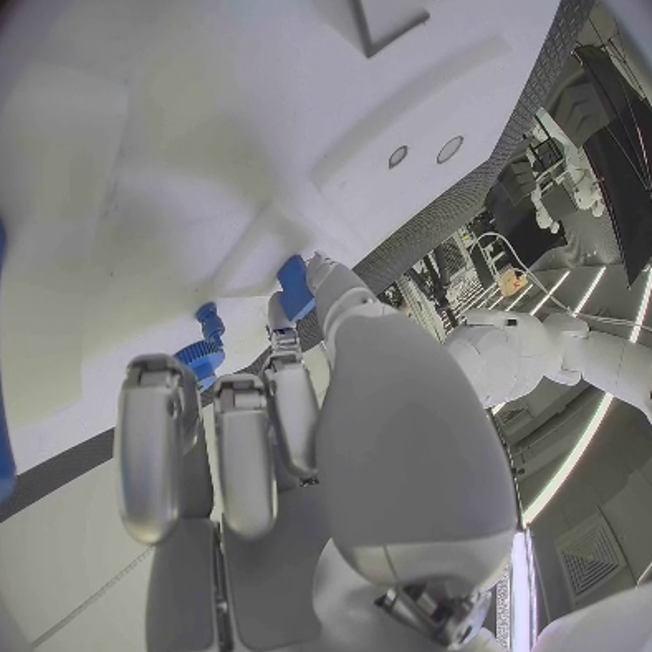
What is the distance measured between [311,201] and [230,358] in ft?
0.61

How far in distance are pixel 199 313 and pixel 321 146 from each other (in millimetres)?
101

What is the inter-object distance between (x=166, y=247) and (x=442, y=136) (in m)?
0.15

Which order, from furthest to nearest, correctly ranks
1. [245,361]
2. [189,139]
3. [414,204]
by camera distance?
[245,361], [414,204], [189,139]

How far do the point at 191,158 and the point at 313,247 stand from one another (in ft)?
0.33

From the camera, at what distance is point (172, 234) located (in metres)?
0.07

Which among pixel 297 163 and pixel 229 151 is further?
pixel 297 163

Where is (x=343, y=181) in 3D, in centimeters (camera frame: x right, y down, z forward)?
(0.8, -5.8, 10.4)

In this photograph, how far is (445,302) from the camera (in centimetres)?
69.7

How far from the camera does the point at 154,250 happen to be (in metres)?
0.07

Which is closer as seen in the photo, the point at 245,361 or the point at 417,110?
the point at 417,110

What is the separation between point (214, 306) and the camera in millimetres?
131

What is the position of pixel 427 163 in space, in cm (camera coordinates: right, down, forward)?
(6.6, -8.8, 12.6)

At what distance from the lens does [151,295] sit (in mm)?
84

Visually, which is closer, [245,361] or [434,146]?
[434,146]

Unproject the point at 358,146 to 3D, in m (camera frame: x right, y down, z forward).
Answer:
(0.013, -0.063, 0.087)

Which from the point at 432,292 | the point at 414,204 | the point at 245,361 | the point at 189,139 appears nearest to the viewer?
the point at 189,139

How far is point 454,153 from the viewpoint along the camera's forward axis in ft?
0.42

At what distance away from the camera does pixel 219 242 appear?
0.299 feet

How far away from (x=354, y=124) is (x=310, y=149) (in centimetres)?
2.0

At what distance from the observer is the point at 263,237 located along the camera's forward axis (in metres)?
0.11

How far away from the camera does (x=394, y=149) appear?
3.93 inches
